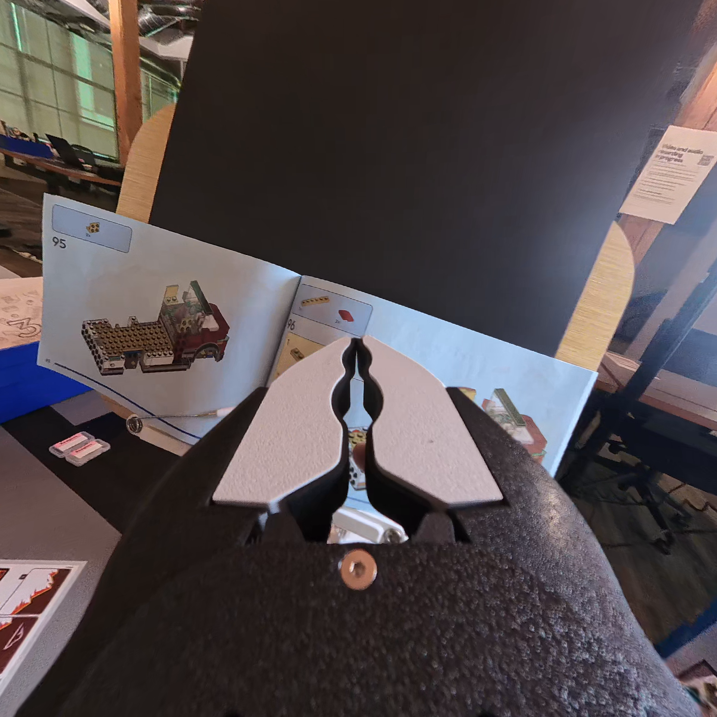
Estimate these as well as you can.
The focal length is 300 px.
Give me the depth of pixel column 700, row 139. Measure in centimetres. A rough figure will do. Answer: Pixel column 700, row 139 sits about 157 centimetres away.
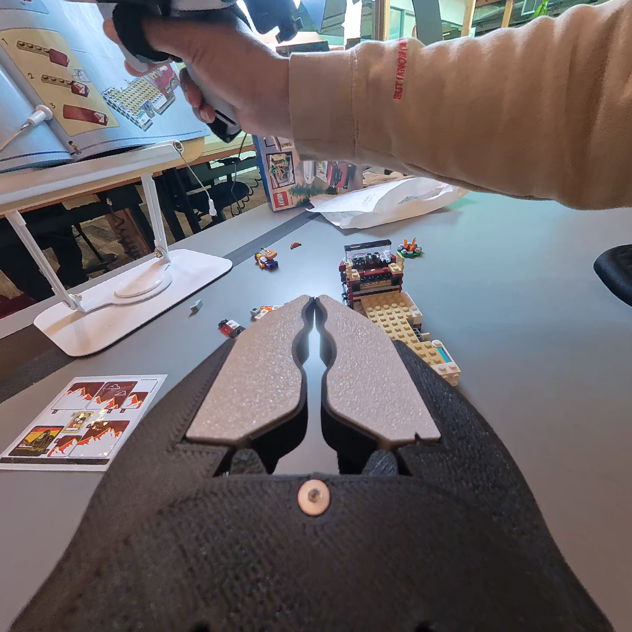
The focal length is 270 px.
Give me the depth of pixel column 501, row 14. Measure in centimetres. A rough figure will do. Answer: Pixel column 501, row 14 sits about 493 centimetres away.
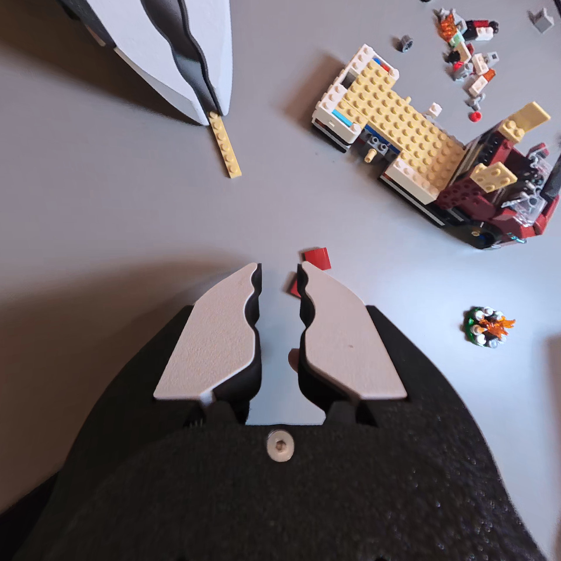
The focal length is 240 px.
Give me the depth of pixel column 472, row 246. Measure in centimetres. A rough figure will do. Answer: Pixel column 472, row 246 sits about 19 centimetres away.
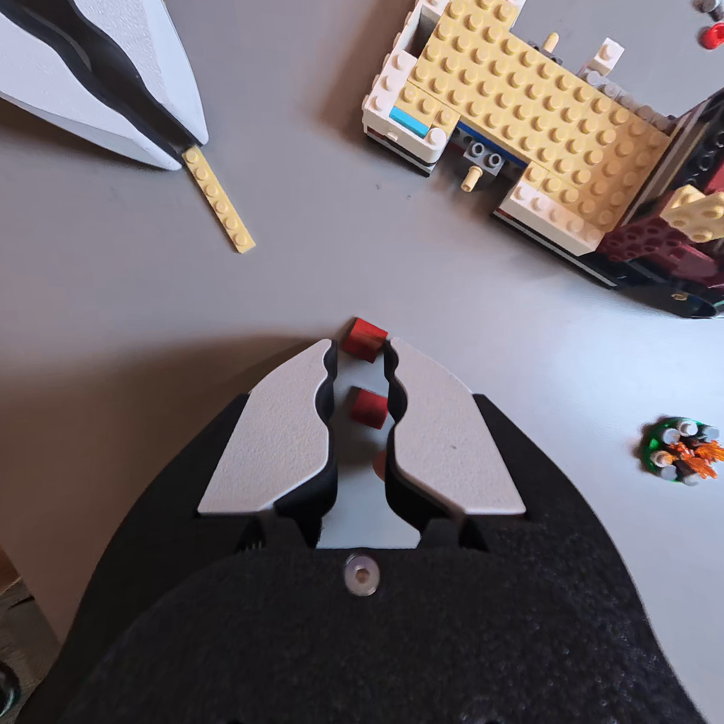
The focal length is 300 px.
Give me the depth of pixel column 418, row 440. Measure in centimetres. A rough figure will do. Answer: Pixel column 418, row 440 sits about 8 centimetres away.
